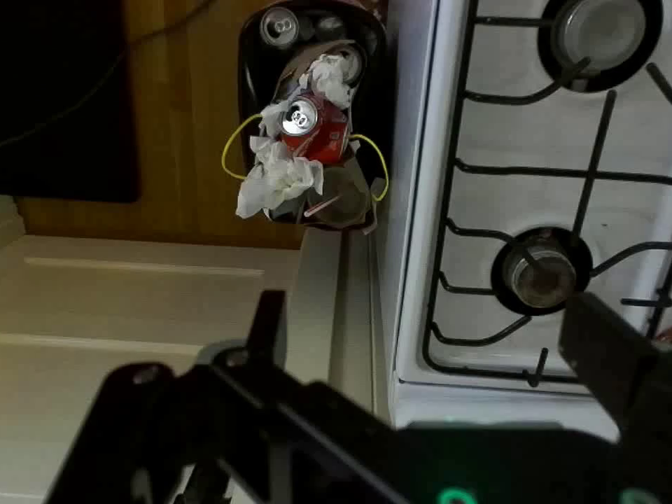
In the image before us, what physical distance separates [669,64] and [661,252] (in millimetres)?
175

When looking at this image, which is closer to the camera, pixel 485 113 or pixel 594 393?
pixel 594 393

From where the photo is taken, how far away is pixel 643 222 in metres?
0.50

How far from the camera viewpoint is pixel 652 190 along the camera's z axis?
1.587 feet

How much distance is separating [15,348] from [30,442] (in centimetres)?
32.4

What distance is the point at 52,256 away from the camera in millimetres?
1503

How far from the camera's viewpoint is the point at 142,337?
3.654ft

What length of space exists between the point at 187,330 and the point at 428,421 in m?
0.75

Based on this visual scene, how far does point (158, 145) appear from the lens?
1518 mm

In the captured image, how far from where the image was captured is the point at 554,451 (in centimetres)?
9.1

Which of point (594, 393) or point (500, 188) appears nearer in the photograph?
point (594, 393)

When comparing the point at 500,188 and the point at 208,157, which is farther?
the point at 208,157

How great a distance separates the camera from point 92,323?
1.16 metres

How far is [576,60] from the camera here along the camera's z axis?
43.6 cm

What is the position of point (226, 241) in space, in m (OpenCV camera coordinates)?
(-0.350, -0.033, 1.626)

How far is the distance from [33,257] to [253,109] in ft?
3.51

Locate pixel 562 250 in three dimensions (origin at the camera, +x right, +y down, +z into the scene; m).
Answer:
(0.222, -0.002, 0.509)
